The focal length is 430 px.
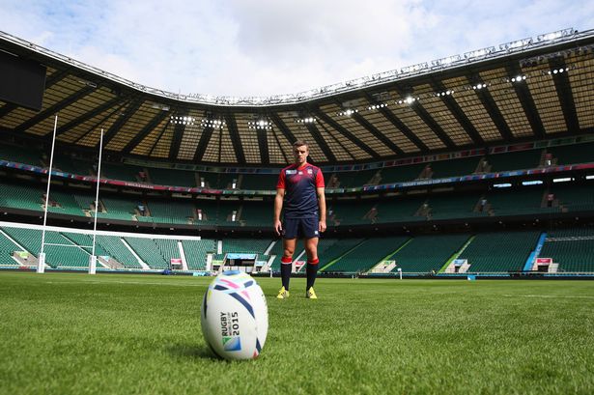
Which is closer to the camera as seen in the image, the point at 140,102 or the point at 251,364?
the point at 251,364

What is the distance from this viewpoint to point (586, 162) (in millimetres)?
40781

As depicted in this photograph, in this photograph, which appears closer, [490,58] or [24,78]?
[24,78]

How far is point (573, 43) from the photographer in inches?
1152

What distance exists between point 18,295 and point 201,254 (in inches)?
1820

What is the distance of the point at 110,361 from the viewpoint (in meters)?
2.63

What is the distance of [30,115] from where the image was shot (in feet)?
142

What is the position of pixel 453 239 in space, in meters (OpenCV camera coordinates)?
(16.91, 4.49, 46.00)

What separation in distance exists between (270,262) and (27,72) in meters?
35.8

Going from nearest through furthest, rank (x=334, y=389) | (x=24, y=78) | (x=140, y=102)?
1. (x=334, y=389)
2. (x=24, y=78)
3. (x=140, y=102)

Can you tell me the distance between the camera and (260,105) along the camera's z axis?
1750 inches

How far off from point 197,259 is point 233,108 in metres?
19.4

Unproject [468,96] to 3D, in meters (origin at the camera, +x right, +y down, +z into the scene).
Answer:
(14.94, -8.82, 37.00)

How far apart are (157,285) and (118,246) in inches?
1445

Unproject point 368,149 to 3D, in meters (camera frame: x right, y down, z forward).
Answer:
(8.77, -5.93, 52.25)

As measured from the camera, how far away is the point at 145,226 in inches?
2094

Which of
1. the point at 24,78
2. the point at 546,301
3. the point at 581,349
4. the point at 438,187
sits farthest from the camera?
the point at 438,187

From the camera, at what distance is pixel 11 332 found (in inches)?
141

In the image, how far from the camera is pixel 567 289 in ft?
53.4

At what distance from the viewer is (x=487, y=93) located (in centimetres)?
3625

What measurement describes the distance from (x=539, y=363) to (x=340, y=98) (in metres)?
38.9

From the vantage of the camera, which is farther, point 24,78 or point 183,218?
point 183,218

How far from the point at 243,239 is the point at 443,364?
183 feet
